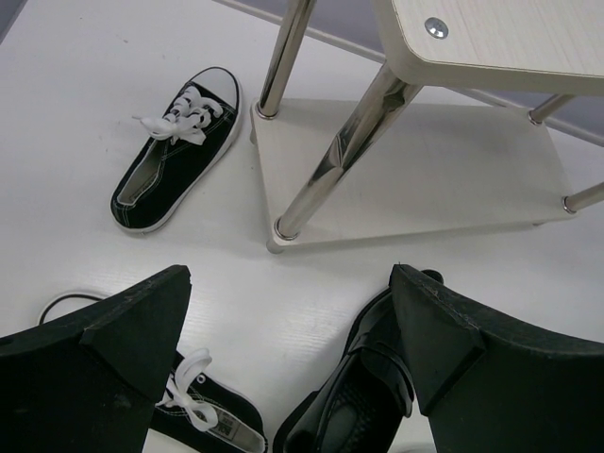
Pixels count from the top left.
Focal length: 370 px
[INFO] width across the black canvas sneaker at <198, 127>: 102mm
[INFO] sensor-to-black canvas sneaker at <198, 127> distance: 441mm
